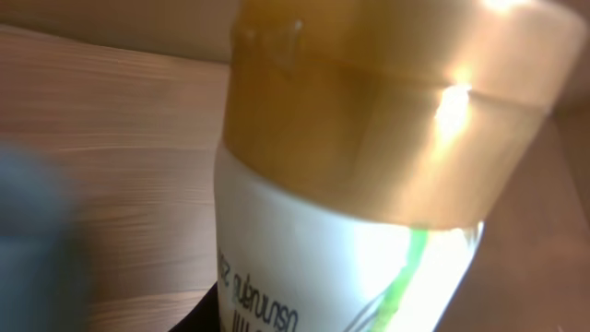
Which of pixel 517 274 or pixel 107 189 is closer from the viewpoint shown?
pixel 107 189

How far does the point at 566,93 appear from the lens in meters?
0.817

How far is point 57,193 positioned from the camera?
15.60 inches

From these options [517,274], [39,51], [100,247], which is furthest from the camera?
[517,274]

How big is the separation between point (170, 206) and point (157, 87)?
0.640 feet

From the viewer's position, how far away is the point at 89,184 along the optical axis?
1.355ft

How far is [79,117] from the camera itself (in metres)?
0.429

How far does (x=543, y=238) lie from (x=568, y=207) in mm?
163

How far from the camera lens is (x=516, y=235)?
0.720 m

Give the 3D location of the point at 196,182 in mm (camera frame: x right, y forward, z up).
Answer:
(-155, 468, -24)

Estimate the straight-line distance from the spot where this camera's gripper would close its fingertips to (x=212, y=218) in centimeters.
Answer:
39.3

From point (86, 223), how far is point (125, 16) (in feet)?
0.978

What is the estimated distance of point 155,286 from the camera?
0.412 m

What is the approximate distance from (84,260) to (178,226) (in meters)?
0.122

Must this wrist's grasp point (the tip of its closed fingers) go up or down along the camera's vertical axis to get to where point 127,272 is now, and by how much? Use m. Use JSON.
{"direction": "down", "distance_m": 0.110}

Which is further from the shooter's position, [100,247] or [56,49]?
[56,49]

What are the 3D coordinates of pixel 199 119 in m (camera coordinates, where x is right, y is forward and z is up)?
(-0.160, 0.496, 0.079)

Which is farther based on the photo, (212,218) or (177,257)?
(212,218)

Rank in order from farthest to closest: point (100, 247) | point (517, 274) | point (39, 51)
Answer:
point (517, 274) > point (39, 51) > point (100, 247)

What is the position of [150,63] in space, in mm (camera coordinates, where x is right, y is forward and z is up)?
(-239, 488, 170)

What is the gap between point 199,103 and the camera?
503 millimetres

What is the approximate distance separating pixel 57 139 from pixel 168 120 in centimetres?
14.7

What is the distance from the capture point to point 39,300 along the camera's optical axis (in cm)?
36.2

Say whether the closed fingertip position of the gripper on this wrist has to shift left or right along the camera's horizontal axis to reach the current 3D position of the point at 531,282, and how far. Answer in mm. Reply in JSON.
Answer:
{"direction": "right", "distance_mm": 555}

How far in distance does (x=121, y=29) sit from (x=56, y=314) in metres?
0.399

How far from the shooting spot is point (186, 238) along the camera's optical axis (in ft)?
1.451

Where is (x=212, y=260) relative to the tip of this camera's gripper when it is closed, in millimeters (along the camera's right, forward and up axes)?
(-125, 353, -107)
